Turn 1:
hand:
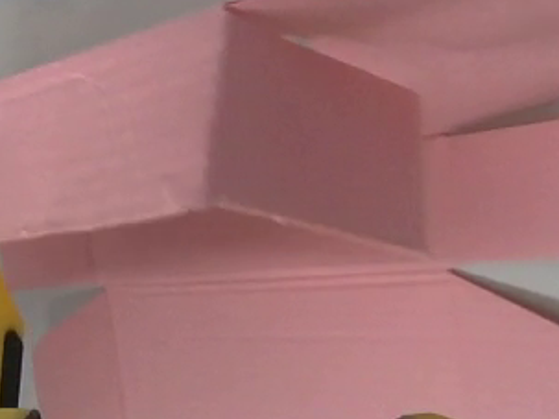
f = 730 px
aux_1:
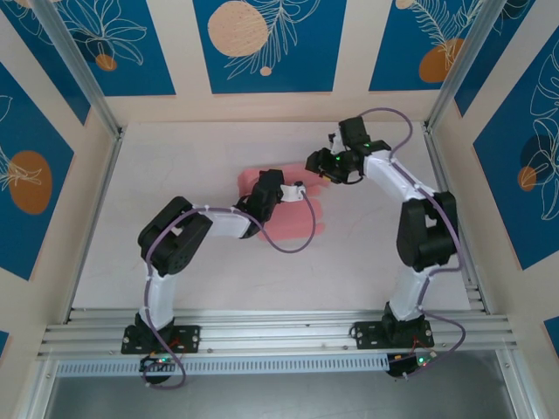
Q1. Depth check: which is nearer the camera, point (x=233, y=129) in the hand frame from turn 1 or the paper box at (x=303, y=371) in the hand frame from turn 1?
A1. Point (x=233, y=129) in the hand frame from turn 1.

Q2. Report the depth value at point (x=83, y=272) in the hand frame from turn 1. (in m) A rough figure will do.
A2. 0.29 metres.

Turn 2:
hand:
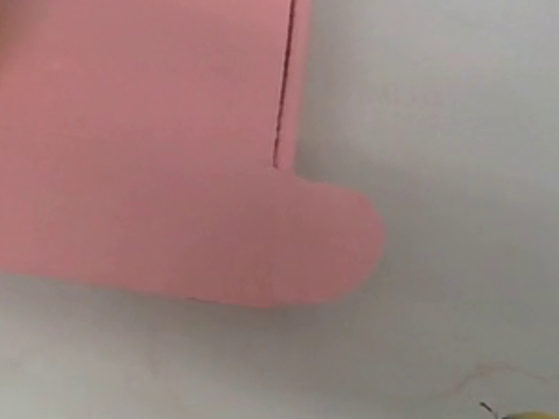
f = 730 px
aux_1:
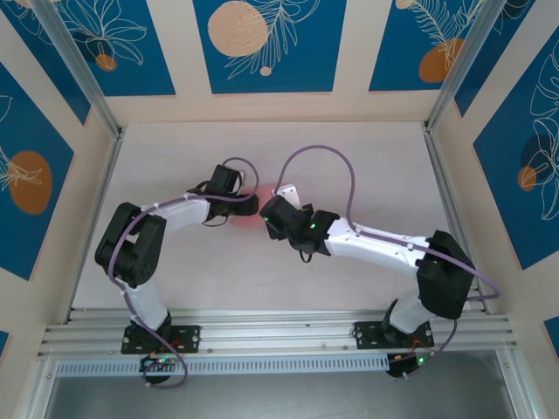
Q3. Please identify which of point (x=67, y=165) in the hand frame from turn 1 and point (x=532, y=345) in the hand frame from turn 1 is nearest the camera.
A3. Point (x=67, y=165) in the hand frame from turn 1.

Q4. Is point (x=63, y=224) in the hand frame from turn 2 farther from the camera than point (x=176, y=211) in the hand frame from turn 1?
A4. Yes.

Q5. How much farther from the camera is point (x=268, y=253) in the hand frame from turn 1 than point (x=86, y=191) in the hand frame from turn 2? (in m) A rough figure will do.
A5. 0.04 metres.

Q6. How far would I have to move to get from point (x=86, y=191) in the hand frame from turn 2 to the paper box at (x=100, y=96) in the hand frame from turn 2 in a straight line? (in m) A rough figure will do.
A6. 0.03 metres.

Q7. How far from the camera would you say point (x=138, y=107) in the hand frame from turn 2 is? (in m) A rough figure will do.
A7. 0.21 metres.

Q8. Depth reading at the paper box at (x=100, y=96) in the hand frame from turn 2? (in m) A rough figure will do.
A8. 0.21 metres.

